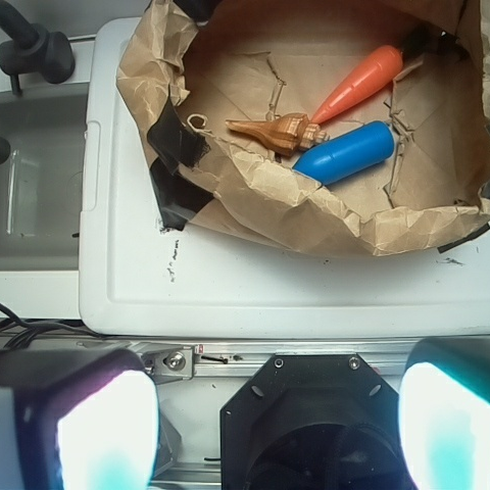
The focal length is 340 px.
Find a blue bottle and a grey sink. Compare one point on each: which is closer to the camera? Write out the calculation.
Blue bottle: pixel (349, 152), depth ≈ 26.8 cm
Grey sink: pixel (16, 193), depth ≈ 30.6 cm
Comparison: 26.8 < 30.6
Answer: blue bottle
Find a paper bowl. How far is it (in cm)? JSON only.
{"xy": [263, 193], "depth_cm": 18.2}
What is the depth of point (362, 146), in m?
0.268
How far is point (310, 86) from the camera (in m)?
0.299
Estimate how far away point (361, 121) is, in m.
0.298
